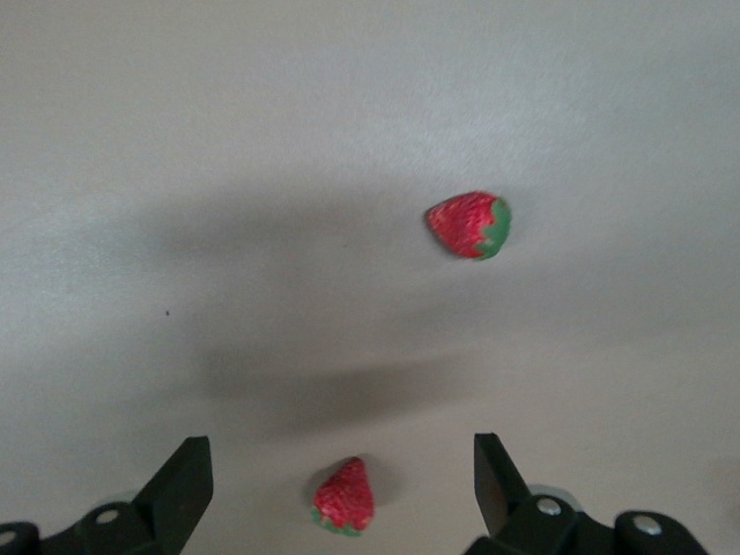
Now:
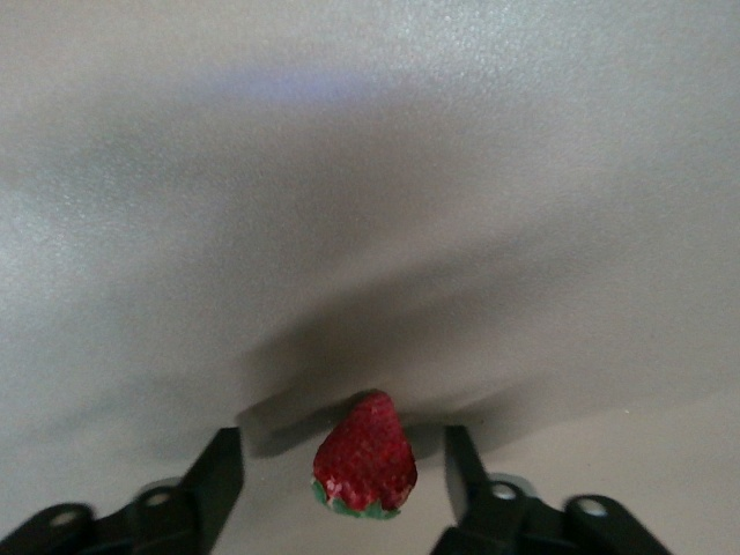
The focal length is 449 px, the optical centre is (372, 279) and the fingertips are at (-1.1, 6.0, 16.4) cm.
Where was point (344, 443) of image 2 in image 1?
[333, 487]
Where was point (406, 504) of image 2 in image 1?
[369, 526]
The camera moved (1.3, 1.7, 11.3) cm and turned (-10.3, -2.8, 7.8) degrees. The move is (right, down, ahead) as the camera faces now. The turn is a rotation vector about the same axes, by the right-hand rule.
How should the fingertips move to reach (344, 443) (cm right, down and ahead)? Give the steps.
In image 1: (333, 487)
Lens distortion: too large to triangulate
Depth by eye ≈ 14.1 cm
Right of the camera = (x - centre x) · depth / focal length = (344 - 372) · 14.1 / 449 = -0.9 cm
Down from the camera = (y - centre y) · depth / focal length = (443 - 279) · 14.1 / 449 = 5.2 cm
From the fingertips = (right, down, depth) - fingertips = (-0.9, 5.2, 14.1) - (-1.1, 6.0, 16.4) = (0.2, -0.8, -2.3) cm
Between the fingers? maybe
